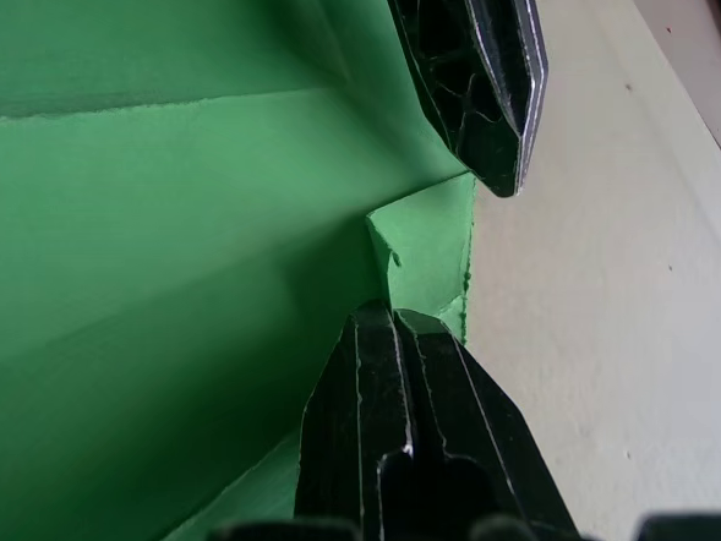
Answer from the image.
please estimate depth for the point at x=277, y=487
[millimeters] 85
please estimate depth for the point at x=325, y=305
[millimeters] 104
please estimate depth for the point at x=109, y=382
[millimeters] 79
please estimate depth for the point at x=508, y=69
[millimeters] 108
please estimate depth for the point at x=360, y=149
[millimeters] 124
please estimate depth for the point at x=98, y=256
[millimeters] 83
